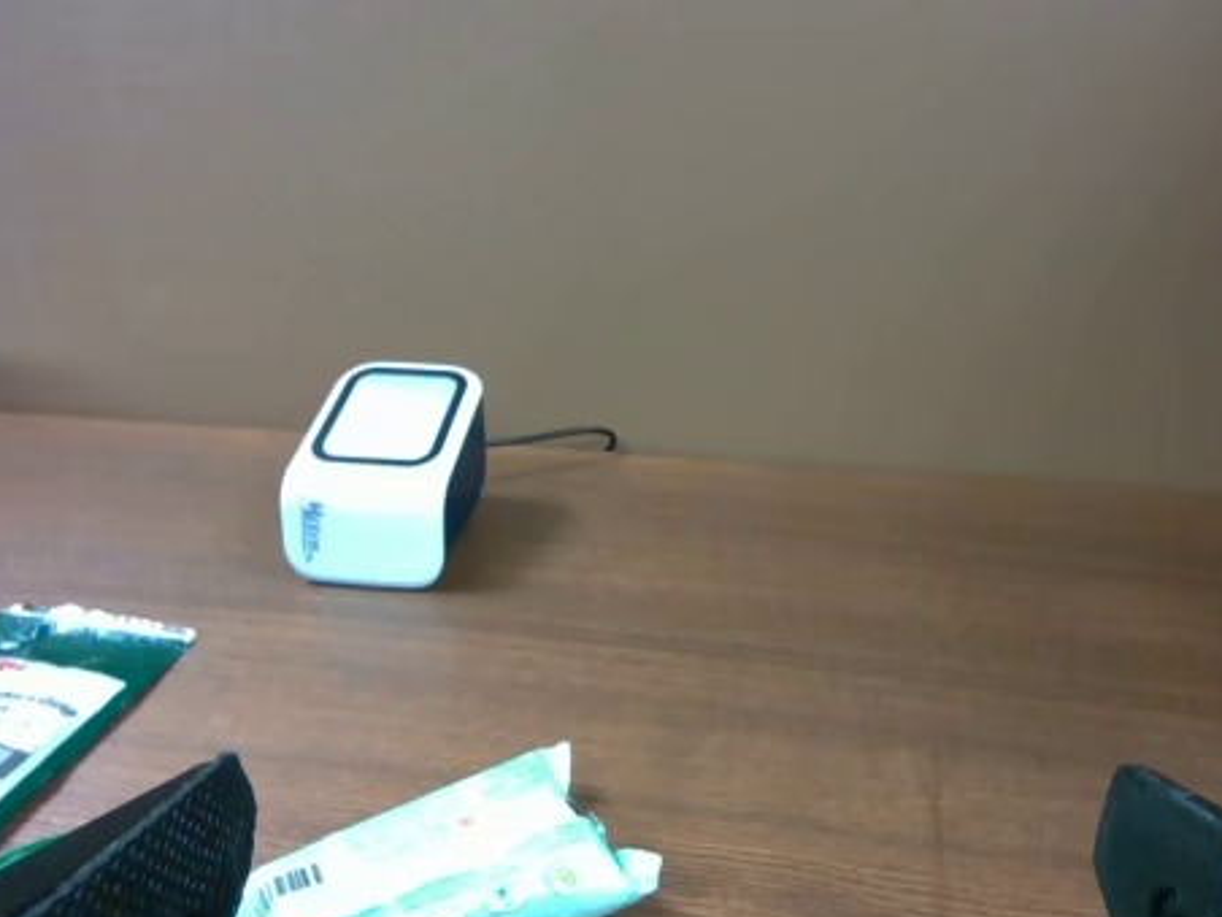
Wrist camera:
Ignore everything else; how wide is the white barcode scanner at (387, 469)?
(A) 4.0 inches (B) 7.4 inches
(A) 4.0 inches
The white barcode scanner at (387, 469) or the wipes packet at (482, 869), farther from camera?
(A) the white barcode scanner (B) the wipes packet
(A) the white barcode scanner
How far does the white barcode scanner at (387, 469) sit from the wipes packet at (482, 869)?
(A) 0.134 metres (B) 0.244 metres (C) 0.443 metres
(B) 0.244 metres
